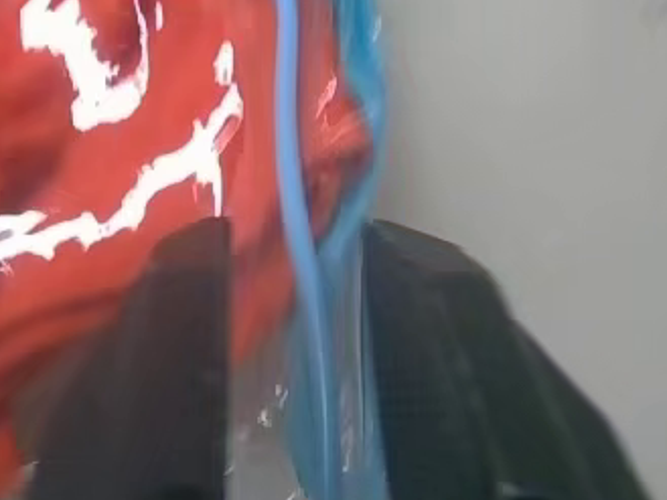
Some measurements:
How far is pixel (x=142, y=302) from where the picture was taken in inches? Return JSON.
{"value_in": 2.9}
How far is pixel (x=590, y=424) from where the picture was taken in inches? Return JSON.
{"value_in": 2.7}
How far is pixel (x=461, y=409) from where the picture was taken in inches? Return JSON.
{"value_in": 2.7}
